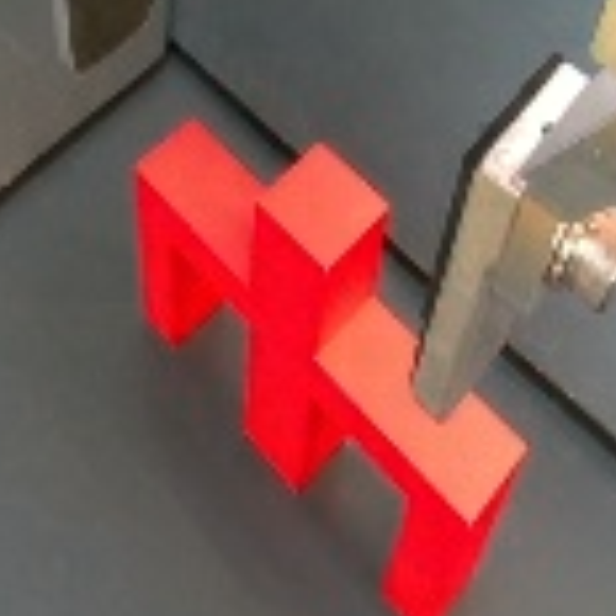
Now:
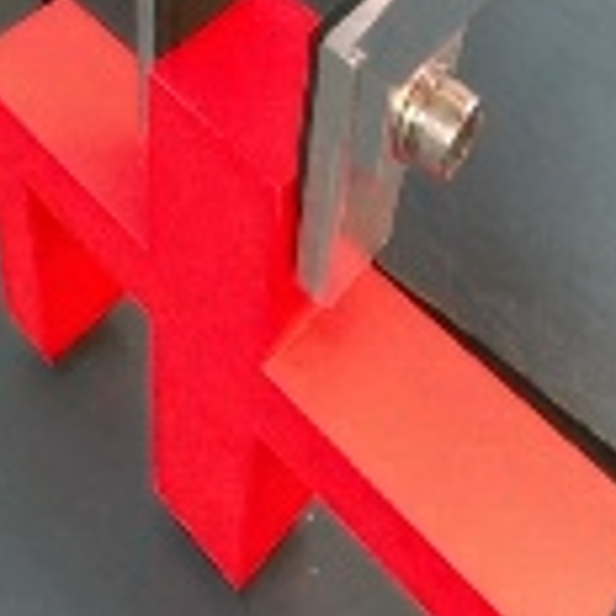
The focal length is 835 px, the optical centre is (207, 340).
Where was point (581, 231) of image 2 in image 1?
hidden
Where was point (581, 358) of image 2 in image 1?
[531, 319]
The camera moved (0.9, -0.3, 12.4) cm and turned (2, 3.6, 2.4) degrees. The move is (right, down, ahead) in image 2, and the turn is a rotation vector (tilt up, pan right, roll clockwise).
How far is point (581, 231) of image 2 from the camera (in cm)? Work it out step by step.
In image 1: hidden, so can't triangulate
Estimated depth ≈ 23.3 cm
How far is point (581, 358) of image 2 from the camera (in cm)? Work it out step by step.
In image 1: (531, 319)
Lens distortion: small
Without the rotation = (531, 319) rotated by (-2, -3.6, -2.4) degrees = (471, 336)
Shift in x = 471 - 581 = -110 px
Pixels from centre = 471 - 207 = 264 px
Depth = (focal length · move right - pixels from centre · move ahead) / shift = (835 · 0.9 - 264 · 12.4) / (-110) = (751.5 - 3273.6) / (-110) = -2522.1 / (-110) = 22.9 cm
